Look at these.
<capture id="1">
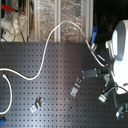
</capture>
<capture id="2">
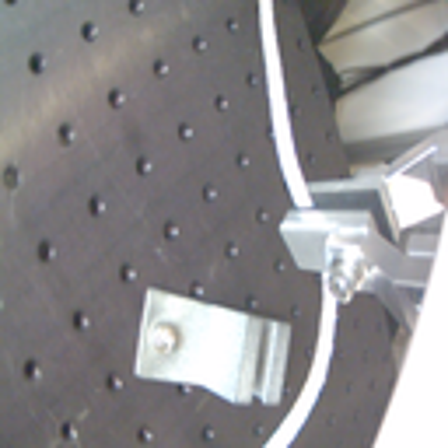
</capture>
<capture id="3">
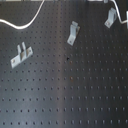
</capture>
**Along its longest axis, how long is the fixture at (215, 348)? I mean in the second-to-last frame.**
My estimate is 65 mm.

